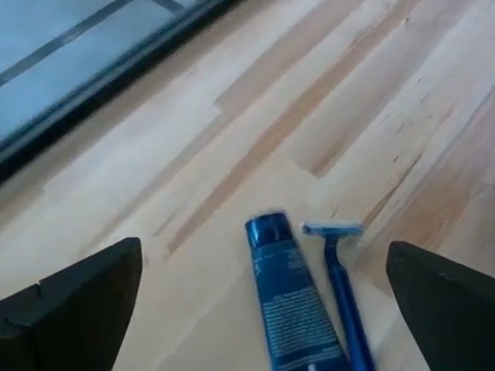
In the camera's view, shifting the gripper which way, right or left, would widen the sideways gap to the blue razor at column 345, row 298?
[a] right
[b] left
b
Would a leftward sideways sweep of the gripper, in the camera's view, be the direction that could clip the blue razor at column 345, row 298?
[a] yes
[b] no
b
